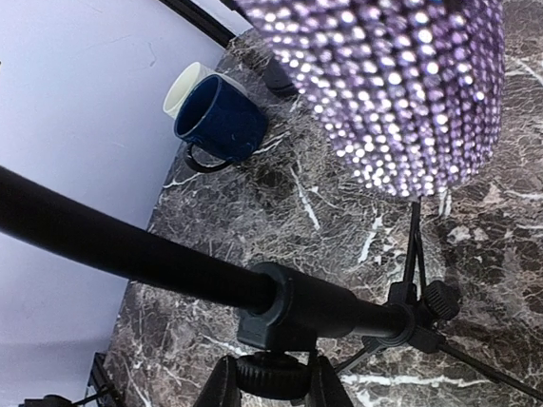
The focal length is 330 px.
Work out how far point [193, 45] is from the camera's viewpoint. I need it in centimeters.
63.4cm.
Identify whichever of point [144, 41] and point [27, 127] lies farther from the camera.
Point [144, 41].
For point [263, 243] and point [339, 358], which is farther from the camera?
Point [263, 243].
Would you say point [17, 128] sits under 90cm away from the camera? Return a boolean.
True
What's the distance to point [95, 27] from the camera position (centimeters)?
49.0cm.
